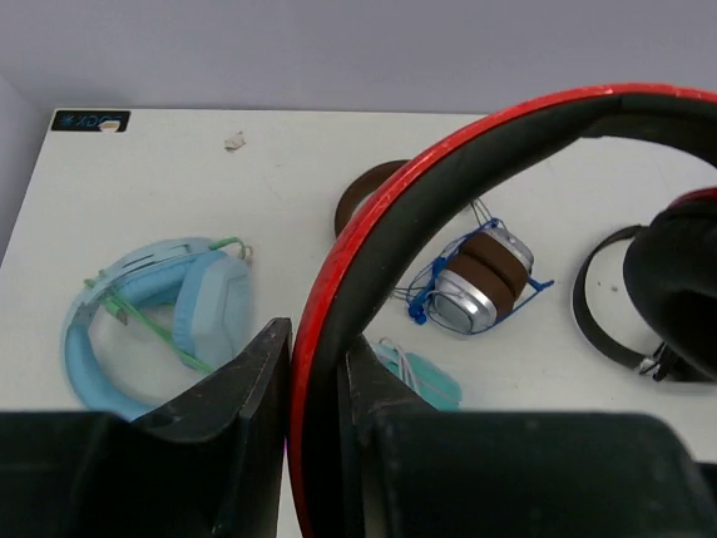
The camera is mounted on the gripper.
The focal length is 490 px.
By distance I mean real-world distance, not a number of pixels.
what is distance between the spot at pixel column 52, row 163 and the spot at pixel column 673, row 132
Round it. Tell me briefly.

About 0.70 m.

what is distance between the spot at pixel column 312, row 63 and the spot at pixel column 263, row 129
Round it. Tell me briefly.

About 0.11 m.

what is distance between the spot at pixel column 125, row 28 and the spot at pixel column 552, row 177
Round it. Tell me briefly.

About 0.51 m.

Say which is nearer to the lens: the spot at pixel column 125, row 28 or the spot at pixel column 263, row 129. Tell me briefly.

Should be the spot at pixel column 125, row 28.

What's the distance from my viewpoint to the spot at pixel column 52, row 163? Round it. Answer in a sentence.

Its depth is about 0.62 m.

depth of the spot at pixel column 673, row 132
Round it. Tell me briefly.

Roughly 0.14 m from the viewpoint.

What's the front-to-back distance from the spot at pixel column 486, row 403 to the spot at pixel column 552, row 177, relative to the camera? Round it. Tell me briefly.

Roughly 0.09 m.

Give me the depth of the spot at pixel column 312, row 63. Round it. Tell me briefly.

Close to 0.56 m.

